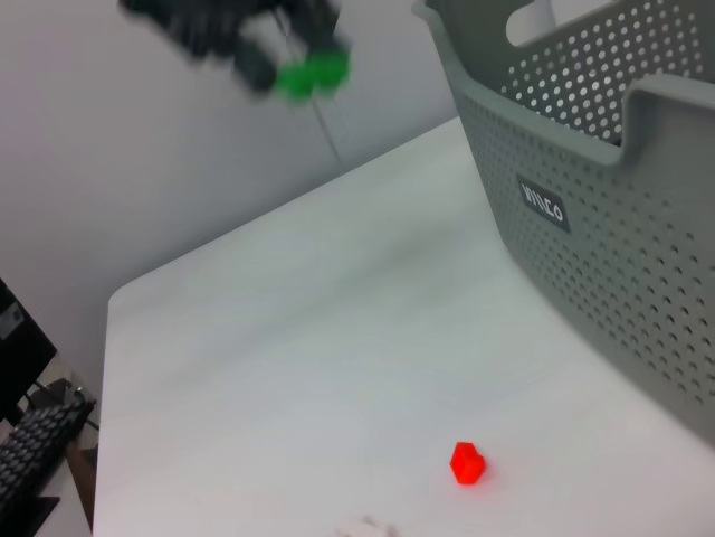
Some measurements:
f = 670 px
Looking at this photo, what's the depth of point column 606, row 220? Answer: 0.303 meters
Is the gap between the camera and point column 245, row 262 smaller than 0.45 meters? Answer: nope
Tell me if point column 239, row 347 is nearer to the camera than 1 meter. Answer: yep
Determine whether point column 334, row 519 is located at a distance greater than 0.2 meters from the camera. Answer: yep
distance camera point column 142, row 363 Answer: 0.624 meters
Need depth of point column 208, row 285 from the camera. Answer: 0.701 meters
What's the depth of point column 344, row 216 in this frame? Answer: 0.710 meters
